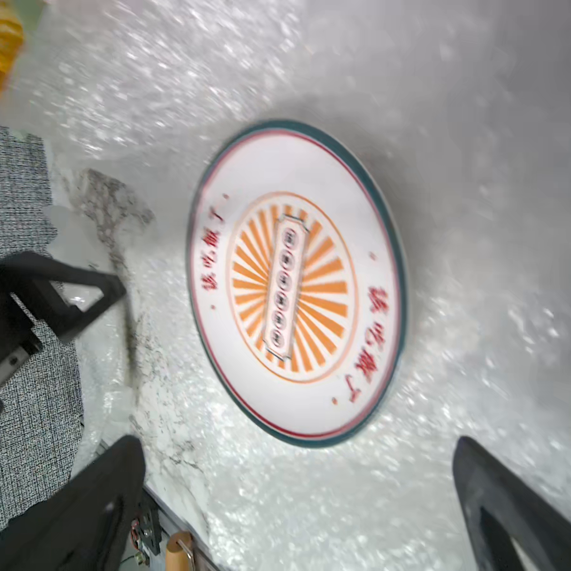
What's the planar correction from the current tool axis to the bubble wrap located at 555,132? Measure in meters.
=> Shift 0.088 m right and 0.080 m up.
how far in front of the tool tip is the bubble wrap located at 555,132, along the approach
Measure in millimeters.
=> 58 mm ahead.
